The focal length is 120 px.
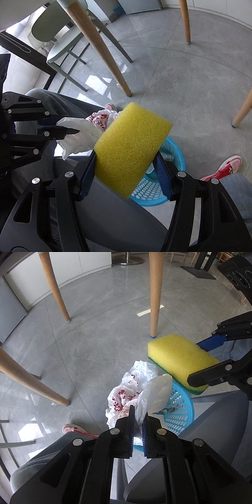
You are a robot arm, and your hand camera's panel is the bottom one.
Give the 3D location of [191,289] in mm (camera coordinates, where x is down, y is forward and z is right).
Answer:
(-1005, 909, 697)

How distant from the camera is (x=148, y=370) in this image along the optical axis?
0.521ft

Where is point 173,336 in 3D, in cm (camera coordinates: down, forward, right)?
(-5.8, 14.9, 6.5)

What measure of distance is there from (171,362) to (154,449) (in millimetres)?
94

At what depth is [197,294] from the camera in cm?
89.1

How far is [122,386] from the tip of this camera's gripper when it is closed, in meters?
0.051

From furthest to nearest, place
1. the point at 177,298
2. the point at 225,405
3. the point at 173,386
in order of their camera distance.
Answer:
the point at 177,298 > the point at 173,386 > the point at 225,405

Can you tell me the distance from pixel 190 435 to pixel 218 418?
0.231 ft

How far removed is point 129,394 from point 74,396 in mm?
576

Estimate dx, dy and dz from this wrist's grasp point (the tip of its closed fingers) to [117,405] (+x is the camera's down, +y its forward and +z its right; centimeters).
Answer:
(-0.1, 2.8, -2.4)

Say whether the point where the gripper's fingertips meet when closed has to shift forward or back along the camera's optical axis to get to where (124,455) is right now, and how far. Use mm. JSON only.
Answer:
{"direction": "back", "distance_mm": 63}

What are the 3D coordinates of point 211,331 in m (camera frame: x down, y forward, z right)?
(-0.398, 0.748, 0.699)

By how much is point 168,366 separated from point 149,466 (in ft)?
0.577

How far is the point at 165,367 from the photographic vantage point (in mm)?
138

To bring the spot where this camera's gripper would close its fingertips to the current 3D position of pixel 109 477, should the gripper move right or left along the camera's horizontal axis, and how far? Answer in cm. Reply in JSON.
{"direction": "left", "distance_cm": 2.2}

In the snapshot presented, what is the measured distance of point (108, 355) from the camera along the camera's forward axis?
2.291 feet

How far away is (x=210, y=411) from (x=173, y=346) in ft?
0.525

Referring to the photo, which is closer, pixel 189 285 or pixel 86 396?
pixel 86 396

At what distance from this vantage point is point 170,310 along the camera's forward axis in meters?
0.798

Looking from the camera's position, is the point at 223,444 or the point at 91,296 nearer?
the point at 223,444

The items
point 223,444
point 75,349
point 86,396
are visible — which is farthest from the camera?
point 75,349

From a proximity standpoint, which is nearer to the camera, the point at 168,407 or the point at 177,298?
the point at 168,407

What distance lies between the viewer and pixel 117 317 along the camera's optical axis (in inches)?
30.53

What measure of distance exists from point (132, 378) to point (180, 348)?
7.8 cm

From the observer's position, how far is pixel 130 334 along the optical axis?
0.734 m

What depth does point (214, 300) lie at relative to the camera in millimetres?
880

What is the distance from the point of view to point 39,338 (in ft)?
2.515
